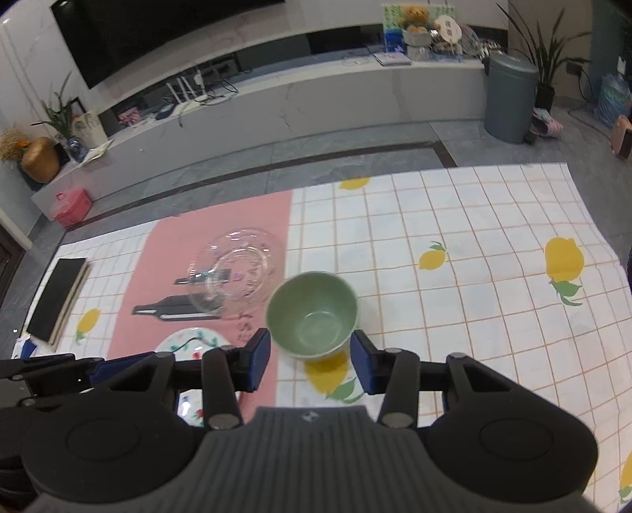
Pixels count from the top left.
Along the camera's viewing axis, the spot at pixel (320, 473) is 4.1cm out.
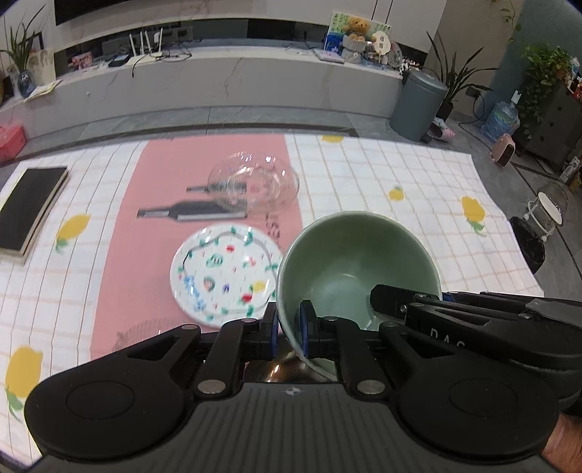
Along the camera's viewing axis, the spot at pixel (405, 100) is 134.8cm out.
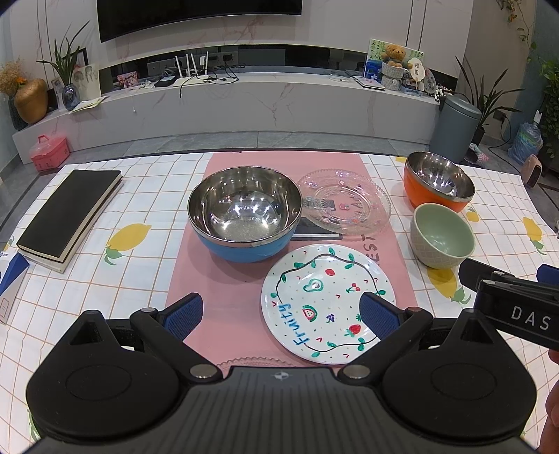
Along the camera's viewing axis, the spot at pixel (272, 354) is 23.9cm out.
